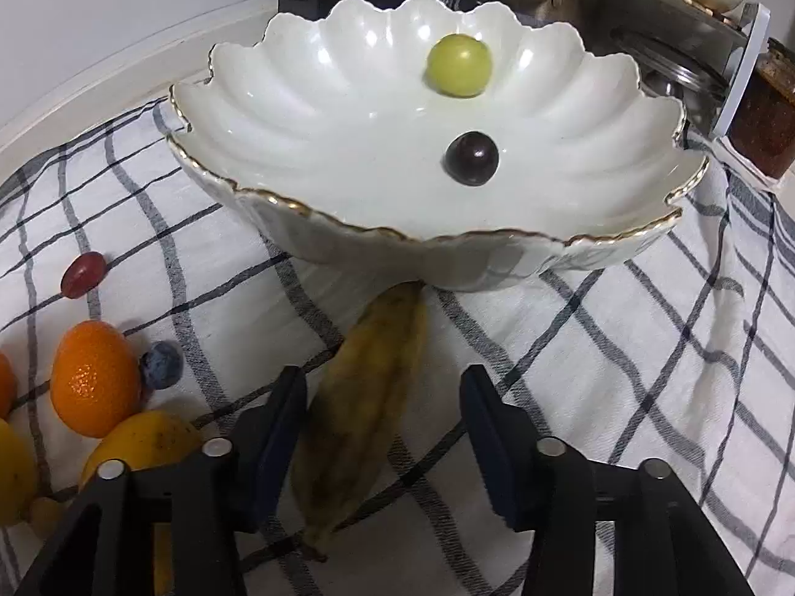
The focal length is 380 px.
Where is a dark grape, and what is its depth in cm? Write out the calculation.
Pixel: (471, 158)
Edge pixels: (452, 142), (492, 176)
Size in the image = √((492 − 452)² + (176 − 142)²) = 52 px
Physical size ≈ 2.7 cm
Distance = focal length × physical size ÷ size in the image = 380 × 2.7 ÷ 52 = 19.7 cm
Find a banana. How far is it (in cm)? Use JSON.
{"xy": [365, 406], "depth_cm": 11.3}
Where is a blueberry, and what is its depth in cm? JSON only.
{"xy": [161, 364], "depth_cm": 13.4}
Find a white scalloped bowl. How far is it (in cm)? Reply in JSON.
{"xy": [316, 160], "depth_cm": 21.7}
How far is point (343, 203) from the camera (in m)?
0.19
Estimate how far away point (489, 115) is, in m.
0.25
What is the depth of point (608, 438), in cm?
12.3
